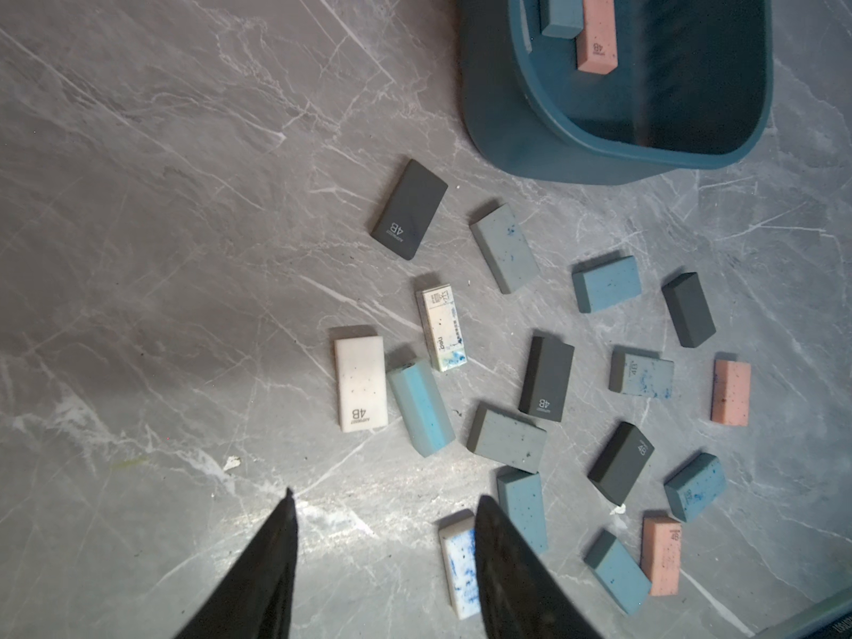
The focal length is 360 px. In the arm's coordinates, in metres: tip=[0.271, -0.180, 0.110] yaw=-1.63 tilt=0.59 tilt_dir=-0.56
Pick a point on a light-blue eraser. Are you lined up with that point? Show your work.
Light-blue eraser: at (420, 412)
Going straight down, the gripper lands at: (332, 425)
Error right in the image ≈ 0.044 m
Error up in the image ≈ 0.006 m
Image right, in the arm's axes = (cos(yaw), sin(yaw)) = (cos(-1.63), sin(-1.63)) = (-0.059, -0.998)
Image up, in the arm's axes = (-sin(yaw), cos(yaw)) = (0.998, -0.059)
Move = error right · image right + error up · image up = 0.044 · (-0.059, -0.998) + 0.006 · (0.998, -0.059) = (0.003, -0.044) m
Goal = tip + move = (0.271, -0.180) + (0.003, -0.044) = (0.274, -0.224) m
Distance to move = √(0.003² + (-0.044)²) = 0.044 m
Lined up (within 0.02 m)? 0.044 ≥ 0.02, so no
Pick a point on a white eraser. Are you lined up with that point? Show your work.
White eraser: at (360, 384)
Going straight down, the gripper lands at: (332, 425)
Error right in the image ≈ 0.013 m
Error up in the image ≈ 0.020 m
Image right, in the arm's axes = (cos(yaw), sin(yaw)) = (cos(-1.63), sin(-1.63)) = (-0.059, -0.998)
Image up, in the arm's axes = (-sin(yaw), cos(yaw)) = (0.998, -0.059)
Move = error right · image right + error up · image up = 0.013 · (-0.059, -0.998) + 0.020 · (0.998, -0.059) = (0.019, -0.014) m
Goal = tip + move = (0.271, -0.180) + (0.019, -0.014) = (0.290, -0.194) m
Distance to move = √(0.019² + (-0.014)²) = 0.024 m
Lined up (within 0.02 m)? 0.024 ≥ 0.02, so no
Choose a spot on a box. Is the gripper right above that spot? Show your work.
Box: at (554, 149)
Going straight down, the gripper lands at: (332, 425)
Error right in the image ≈ 0.095 m
Error up in the image ≈ 0.125 m
Image right, in the arm's axes = (cos(yaw), sin(yaw)) = (cos(-1.63), sin(-1.63)) = (-0.059, -0.998)
Image up, in the arm's axes = (-sin(yaw), cos(yaw)) = (0.998, -0.059)
Move = error right · image right + error up · image up = 0.095 · (-0.059, -0.998) + 0.125 · (0.998, -0.059) = (0.119, -0.102) m
Goal = tip + move = (0.271, -0.180) + (0.119, -0.102) = (0.390, -0.282) m
Distance to move = √(0.119² + (-0.102)²) = 0.157 m
Lined up (within 0.02 m)? 0.157 ≥ 0.02, so no
